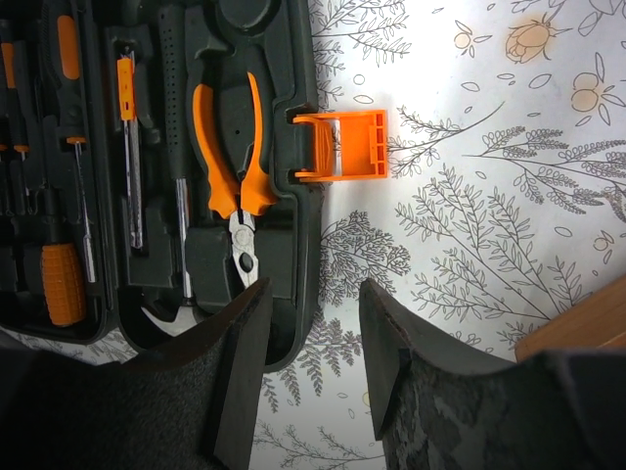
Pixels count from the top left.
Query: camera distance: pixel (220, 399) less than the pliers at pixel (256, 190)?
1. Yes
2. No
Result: 1
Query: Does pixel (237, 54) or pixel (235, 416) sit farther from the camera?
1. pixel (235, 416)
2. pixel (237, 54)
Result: 2
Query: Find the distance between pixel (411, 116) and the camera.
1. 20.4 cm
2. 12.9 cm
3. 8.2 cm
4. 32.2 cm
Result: 1
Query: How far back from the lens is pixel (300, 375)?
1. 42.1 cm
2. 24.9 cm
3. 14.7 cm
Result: 2
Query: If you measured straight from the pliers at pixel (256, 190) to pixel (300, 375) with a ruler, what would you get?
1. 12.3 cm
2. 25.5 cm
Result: 1
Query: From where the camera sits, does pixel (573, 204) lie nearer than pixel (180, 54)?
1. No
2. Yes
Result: 2
